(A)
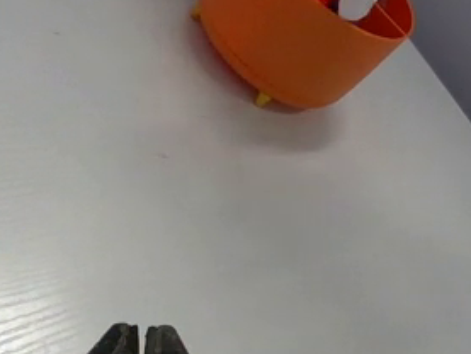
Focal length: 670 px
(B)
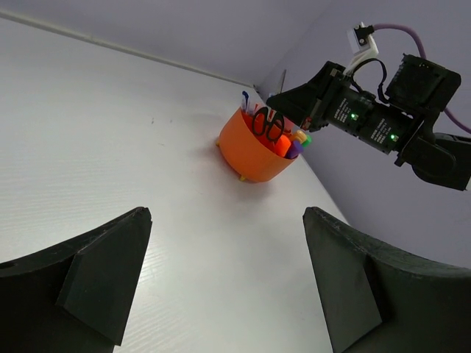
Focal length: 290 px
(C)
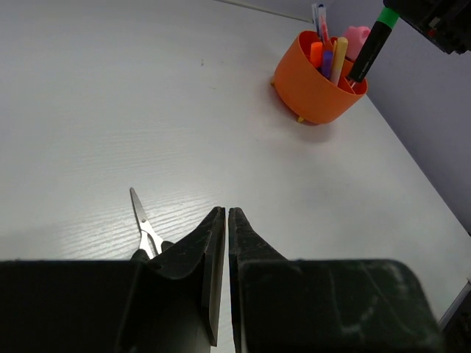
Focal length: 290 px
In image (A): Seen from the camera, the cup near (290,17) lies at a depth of 46 centimeters.
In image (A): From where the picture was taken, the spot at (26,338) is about 29 centimeters away.
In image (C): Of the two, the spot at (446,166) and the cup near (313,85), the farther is the spot at (446,166).
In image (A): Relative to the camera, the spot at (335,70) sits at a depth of 48 centimeters.
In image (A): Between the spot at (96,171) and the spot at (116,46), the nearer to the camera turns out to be the spot at (96,171).
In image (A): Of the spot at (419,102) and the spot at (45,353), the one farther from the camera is the spot at (419,102).
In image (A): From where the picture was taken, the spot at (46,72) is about 41 centimeters away.
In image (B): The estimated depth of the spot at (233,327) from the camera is 36 centimeters.
